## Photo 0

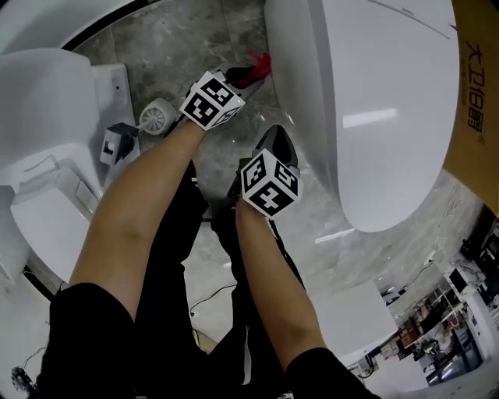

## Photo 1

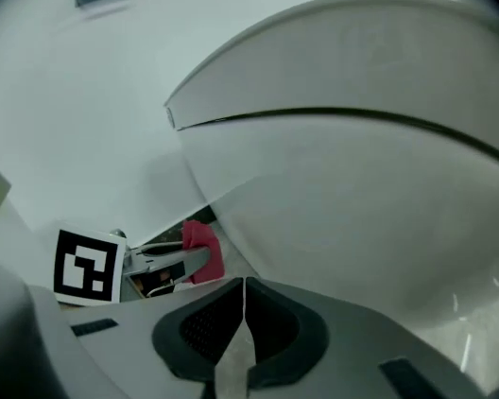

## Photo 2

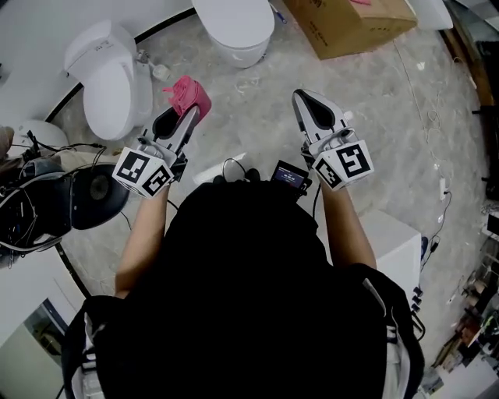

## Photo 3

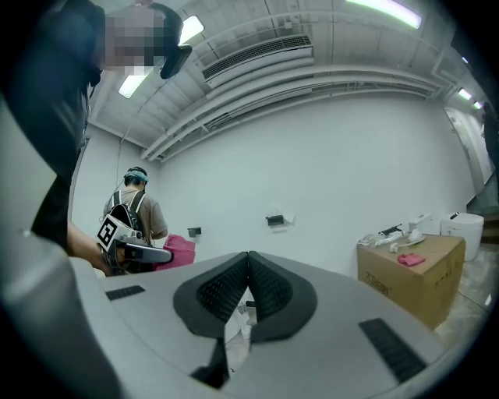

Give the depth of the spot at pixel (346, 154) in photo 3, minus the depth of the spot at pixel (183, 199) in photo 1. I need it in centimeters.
47.6 centimeters.
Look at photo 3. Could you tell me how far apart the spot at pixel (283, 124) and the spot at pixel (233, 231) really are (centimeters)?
Roughly 146.8 centimeters.
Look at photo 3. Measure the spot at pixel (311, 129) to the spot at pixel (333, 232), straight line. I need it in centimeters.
Roughly 116.2 centimeters.
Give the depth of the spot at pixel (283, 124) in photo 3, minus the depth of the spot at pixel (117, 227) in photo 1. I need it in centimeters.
92.9 centimeters.
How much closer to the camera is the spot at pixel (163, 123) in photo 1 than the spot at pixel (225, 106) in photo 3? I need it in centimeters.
87.8 centimeters.
